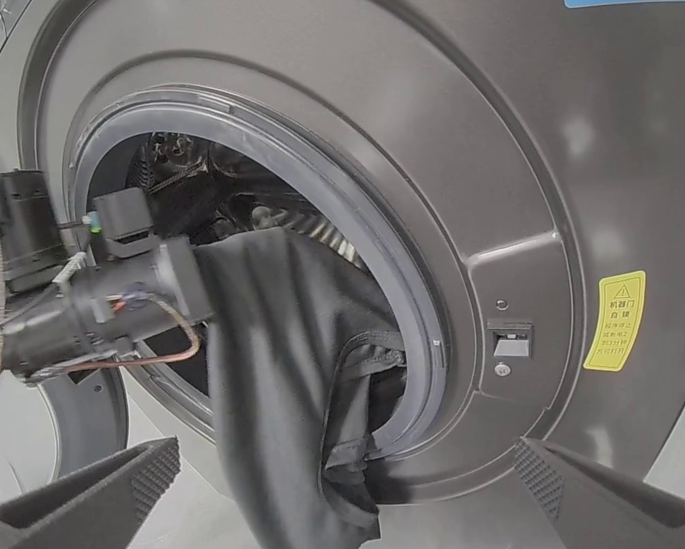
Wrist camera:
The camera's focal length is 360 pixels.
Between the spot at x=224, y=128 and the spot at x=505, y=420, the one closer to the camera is the spot at x=224, y=128.
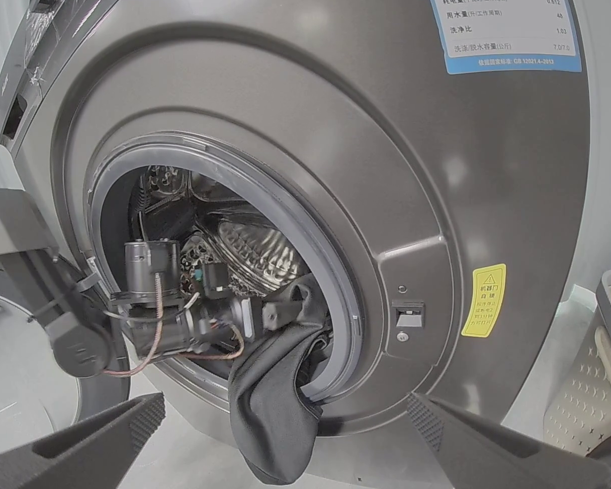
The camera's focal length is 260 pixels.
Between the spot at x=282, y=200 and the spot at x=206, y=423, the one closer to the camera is the spot at x=282, y=200.
